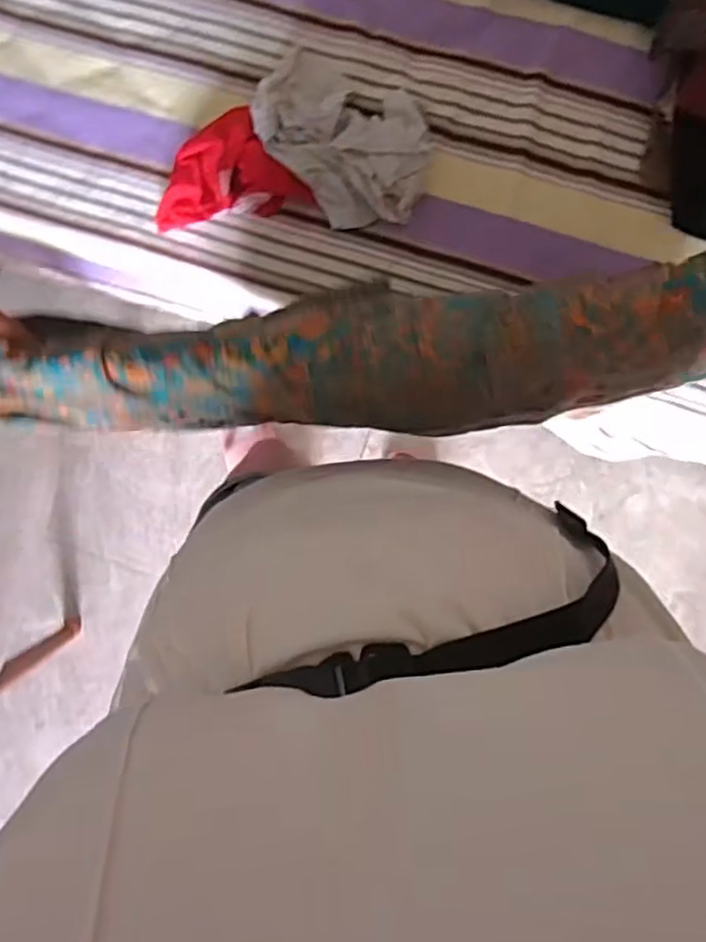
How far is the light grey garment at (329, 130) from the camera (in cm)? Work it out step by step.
Edge pixels: (248, 106), (427, 180)
True size ≈ 24.5 cm
Size in pixels = sqrt((427 - 248)^2 + (180 - 106)^2) = 194 px
Focal length ≈ 730 px
Depth = focal length * true size / size in pixels = 730 * 24.5 / 194 = 92.2 cm
